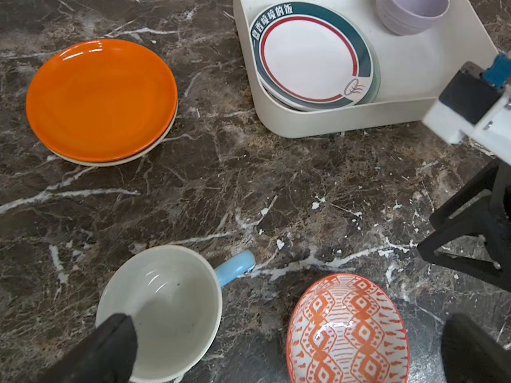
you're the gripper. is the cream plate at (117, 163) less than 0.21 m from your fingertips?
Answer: no
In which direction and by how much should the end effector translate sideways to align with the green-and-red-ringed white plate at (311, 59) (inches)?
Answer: 1.6 in to the right
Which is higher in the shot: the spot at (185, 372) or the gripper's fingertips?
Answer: the gripper's fingertips
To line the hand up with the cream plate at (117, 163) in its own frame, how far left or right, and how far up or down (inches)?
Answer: 7.0 in to the left, 2.7 in down
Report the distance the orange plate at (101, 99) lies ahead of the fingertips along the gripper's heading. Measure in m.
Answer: 0.293 m
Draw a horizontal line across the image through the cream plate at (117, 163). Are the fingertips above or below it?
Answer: below
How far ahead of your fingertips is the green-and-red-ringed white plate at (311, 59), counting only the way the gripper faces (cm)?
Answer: 39.3 cm
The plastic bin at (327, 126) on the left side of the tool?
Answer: no
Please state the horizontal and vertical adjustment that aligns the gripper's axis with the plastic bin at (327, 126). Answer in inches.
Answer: 2.2 in to the right, 2.2 in down
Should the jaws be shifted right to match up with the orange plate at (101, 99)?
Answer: no
